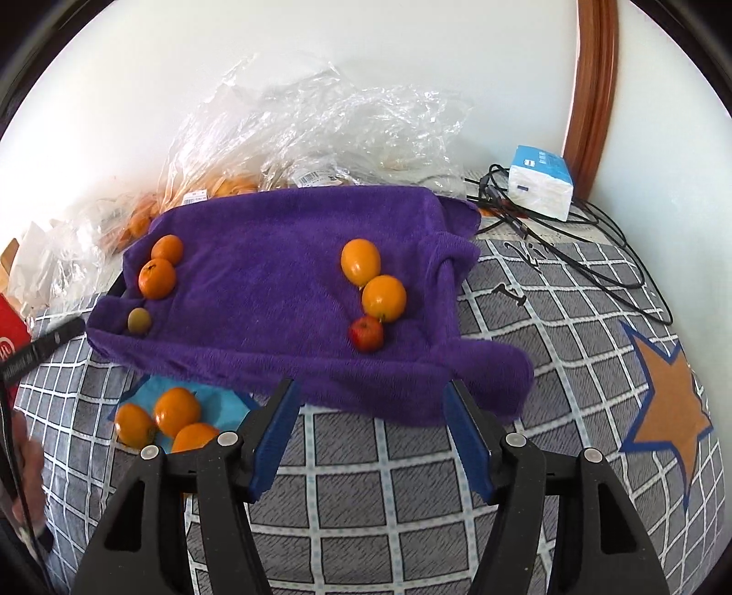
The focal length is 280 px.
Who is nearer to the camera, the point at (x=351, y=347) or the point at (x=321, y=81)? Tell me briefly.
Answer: the point at (x=351, y=347)
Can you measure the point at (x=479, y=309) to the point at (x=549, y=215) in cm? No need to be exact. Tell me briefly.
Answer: About 21 cm apart.
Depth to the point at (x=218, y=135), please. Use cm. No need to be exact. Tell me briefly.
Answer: About 30 cm.
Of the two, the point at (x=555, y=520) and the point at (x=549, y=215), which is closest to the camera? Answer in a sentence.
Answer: The nearer one is the point at (x=555, y=520).
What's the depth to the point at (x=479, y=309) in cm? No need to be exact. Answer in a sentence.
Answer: I'd say 21 cm.
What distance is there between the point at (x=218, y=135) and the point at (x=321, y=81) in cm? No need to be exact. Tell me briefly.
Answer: About 16 cm, straight-line.
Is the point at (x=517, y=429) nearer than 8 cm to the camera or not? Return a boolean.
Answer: False
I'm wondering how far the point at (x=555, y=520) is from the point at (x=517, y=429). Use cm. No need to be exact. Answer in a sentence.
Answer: I get 7 cm.
